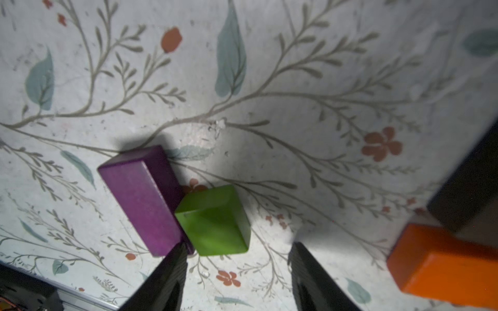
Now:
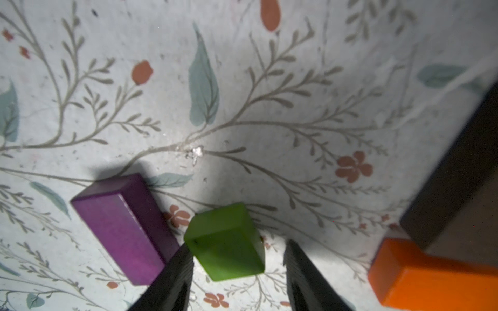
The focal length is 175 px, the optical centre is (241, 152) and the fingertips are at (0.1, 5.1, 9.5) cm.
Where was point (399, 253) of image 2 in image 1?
[424, 239]
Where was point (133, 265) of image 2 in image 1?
[153, 235]
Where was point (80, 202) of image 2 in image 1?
[105, 169]
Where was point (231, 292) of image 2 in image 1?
[243, 271]
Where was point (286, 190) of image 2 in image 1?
[307, 167]
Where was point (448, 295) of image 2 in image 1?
[477, 285]
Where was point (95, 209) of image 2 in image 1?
[119, 176]
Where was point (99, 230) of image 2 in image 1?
[122, 198]
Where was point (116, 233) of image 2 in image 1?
[138, 202]
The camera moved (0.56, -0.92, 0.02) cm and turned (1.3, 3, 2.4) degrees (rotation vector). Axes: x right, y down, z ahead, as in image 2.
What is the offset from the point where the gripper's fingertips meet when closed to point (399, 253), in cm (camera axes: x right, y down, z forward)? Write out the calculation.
Match in image 1: (424, 239)
Lens distortion: small
Corrected for the turn = (424, 239) rotated by (-1.3, -3, -2.4) degrees = (411, 232)
Parallax in y = 232 − 253 = -21 px
Pixels from centre = 232 − 152 = 80 px
Depth = (focal length × move down − pixels from centre × move ahead) ÷ parallax = (175 × (-0.92) − 80 × 0.02) ÷ (-21) = (-161 − 1.6) ÷ (-21) = -162.6 ÷ (-21) = 7.7 cm
Right of the camera ≈ 7.0 cm
Down from the camera ≈ 4.2 cm
Offset = (right, down, depth) − fingertips = (7.0, 4.2, 7.7) − (0.1, 5.1, 9.5) = (6.9, -0.9, -1.8) cm
Between the fingers? no
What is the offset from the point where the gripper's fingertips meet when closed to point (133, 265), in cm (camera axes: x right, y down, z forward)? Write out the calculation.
Match in image 1: (153, 235)
Lens distortion: small, but non-square pixels can throw off triangulation
Depth ≈ 9.1 cm
Right of the camera ≈ -5.6 cm
Down from the camera ≈ 5.5 cm
Offset = (right, down, depth) − fingertips = (-5.6, 5.5, 9.1) − (0.1, 5.1, 9.5) = (-5.7, 0.4, -0.4) cm
Between the fingers? no
